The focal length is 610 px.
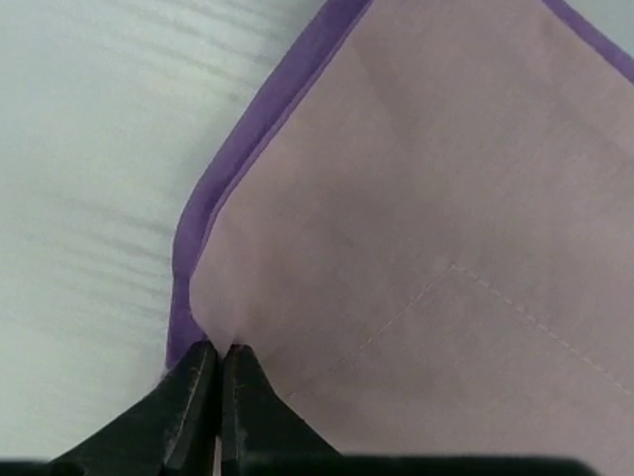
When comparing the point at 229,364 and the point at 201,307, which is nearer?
the point at 229,364

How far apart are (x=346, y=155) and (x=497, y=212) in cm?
3.5

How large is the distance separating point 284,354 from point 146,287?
37 mm

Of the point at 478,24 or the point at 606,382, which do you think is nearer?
the point at 478,24

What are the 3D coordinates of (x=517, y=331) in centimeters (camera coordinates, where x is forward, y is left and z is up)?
(14.8, -4.6, -2.2)

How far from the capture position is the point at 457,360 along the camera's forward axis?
5.90 inches

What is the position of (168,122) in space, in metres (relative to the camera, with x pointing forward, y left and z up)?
(0.131, 0.032, 0.025)

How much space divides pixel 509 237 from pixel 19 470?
0.125 m

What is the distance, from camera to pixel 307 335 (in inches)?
5.81

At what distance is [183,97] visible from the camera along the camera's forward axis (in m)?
0.129

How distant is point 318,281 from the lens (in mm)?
144

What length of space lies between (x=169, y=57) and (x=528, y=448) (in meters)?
0.127

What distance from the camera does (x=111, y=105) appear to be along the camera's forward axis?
0.130 meters

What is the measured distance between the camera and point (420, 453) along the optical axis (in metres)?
0.157

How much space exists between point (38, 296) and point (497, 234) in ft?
0.354

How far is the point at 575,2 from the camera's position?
124 mm

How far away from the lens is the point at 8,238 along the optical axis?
13.8 cm

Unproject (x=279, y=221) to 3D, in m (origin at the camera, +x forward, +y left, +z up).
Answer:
(0.139, 0.009, 0.004)

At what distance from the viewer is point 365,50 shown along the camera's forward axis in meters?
0.129

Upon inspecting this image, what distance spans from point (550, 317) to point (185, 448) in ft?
0.323
